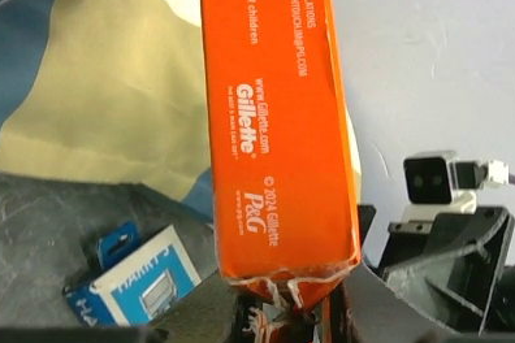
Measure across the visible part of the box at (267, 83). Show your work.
Physical span ≈ 2.3 cm
Edge pixels: (208, 88), (340, 78)
Span in pixels = sqrt((340 - 208)^2 + (88 - 78)^2) = 132 px
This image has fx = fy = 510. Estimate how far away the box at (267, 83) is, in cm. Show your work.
Depth = focal length * physical span / span in pixels = 510 * 2.3 / 132 = 8.9 cm
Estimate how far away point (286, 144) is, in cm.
8.6
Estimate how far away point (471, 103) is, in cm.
74.1
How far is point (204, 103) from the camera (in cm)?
37.3
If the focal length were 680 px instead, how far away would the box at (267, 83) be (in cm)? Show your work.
Depth = focal length * physical span / span in pixels = 680 * 2.3 / 132 = 11.8 cm
